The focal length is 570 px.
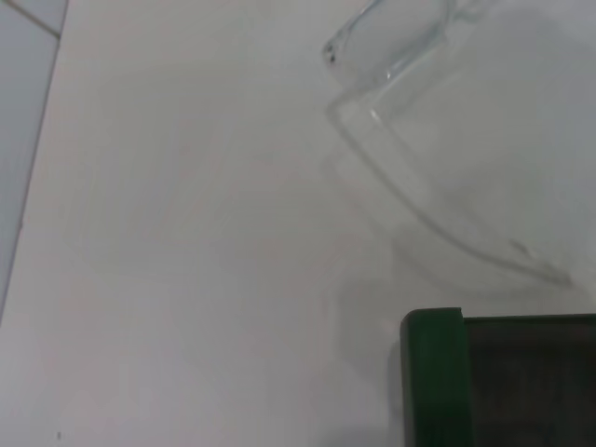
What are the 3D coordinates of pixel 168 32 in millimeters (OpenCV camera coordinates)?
(-88, -138, 406)

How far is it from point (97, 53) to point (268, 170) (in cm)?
17.9

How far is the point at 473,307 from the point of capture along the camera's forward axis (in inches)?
11.23

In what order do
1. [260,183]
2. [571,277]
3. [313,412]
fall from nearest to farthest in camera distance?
[571,277]
[313,412]
[260,183]

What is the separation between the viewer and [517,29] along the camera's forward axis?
0.31m

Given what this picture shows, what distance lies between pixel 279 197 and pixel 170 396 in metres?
0.14

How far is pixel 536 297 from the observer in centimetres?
27.6

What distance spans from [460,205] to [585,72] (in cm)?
9.0

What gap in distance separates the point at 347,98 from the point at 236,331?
0.503 feet

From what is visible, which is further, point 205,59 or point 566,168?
point 205,59

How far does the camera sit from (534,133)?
291 mm

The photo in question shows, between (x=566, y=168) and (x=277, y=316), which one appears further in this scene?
(x=277, y=316)

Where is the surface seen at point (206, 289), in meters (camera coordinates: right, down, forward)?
(-0.052, 0.039, 0.348)

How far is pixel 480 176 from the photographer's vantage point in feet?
0.97

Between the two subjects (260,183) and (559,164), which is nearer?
(559,164)

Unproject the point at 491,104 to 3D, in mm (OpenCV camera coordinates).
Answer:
(106, -64, 303)

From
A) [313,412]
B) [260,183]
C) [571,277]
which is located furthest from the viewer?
[260,183]

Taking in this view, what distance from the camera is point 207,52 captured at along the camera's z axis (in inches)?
15.25

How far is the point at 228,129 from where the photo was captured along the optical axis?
0.37 metres

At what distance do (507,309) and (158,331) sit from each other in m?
0.20

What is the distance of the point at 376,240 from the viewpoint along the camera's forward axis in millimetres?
312

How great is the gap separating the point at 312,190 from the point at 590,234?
0.485 ft

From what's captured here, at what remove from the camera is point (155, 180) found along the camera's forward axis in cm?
37.9
